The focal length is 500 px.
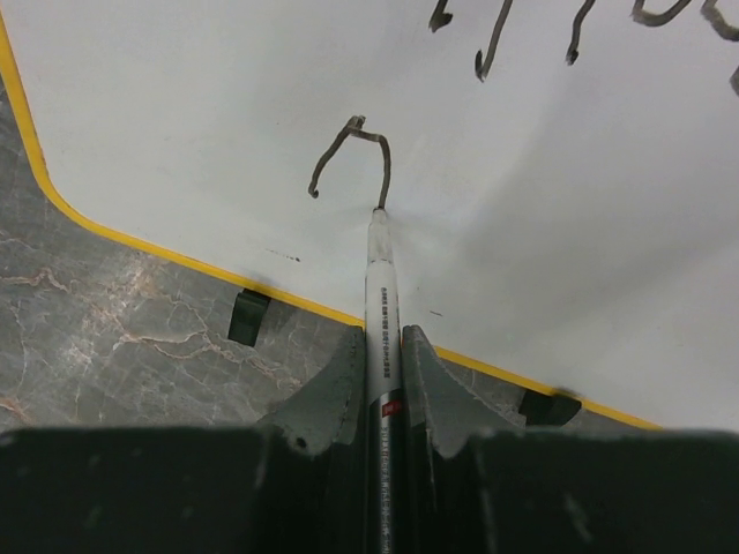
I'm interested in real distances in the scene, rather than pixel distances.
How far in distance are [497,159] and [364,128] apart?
42 mm

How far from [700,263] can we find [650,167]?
4.4cm

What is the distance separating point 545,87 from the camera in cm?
13.2

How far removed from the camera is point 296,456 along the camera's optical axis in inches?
1.34

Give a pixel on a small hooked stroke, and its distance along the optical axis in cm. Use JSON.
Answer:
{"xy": [334, 151], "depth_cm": 16.5}

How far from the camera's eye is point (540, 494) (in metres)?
0.030

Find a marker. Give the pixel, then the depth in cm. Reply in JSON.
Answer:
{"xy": [380, 277], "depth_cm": 15.1}

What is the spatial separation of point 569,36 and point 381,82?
0.051 m

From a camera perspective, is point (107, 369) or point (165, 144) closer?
point (165, 144)

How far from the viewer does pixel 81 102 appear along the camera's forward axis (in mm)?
176

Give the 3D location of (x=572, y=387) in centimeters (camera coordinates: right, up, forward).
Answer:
(9.4, -5.1, 22.7)

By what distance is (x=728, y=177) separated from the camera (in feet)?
0.447

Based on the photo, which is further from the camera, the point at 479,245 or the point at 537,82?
the point at 479,245

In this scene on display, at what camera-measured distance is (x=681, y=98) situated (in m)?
0.125

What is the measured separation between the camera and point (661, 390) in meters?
0.213

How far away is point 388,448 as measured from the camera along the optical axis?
0.070m

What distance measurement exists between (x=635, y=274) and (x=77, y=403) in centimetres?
25.7

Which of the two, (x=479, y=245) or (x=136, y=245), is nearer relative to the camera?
(x=479, y=245)

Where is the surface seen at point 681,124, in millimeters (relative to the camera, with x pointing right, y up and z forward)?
(84, 41, 129)
